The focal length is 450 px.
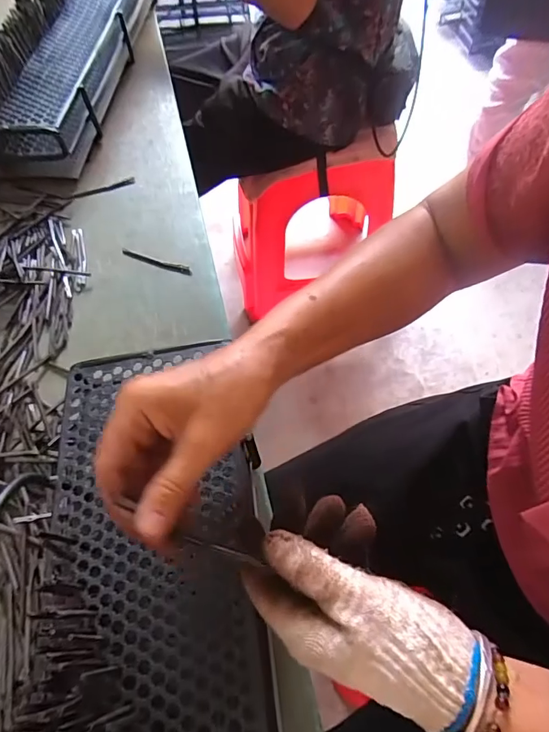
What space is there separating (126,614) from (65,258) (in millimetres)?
430

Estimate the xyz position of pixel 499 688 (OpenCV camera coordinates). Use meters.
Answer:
(0.107, 0.154, 0.215)

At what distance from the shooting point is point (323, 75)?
72.7cm

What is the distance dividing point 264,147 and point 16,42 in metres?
0.395

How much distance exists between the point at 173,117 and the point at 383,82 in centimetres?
37.1

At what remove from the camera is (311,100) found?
0.759 metres

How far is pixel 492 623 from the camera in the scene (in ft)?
1.244

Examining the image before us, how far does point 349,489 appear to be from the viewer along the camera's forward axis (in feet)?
1.501

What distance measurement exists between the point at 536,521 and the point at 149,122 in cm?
73.8

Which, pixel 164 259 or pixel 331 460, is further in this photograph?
pixel 164 259

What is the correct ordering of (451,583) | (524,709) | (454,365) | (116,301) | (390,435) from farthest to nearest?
(454,365) → (116,301) → (390,435) → (451,583) → (524,709)

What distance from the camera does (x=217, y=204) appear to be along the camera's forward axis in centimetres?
143.8

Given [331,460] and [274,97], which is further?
[274,97]

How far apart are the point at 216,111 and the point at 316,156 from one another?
20.5 centimetres

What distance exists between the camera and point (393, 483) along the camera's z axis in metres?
0.452

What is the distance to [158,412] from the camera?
0.810ft

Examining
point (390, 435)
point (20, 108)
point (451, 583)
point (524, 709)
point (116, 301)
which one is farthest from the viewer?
point (20, 108)

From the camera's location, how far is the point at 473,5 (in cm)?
197.9

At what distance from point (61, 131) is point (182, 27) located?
7.075ft

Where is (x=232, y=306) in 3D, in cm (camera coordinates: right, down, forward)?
(-12.0, -17.0, 128.3)

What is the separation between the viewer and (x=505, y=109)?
3.767 ft

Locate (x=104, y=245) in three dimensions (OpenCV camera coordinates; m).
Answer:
(-0.215, -0.151, 0.568)

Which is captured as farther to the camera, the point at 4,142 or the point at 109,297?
the point at 4,142
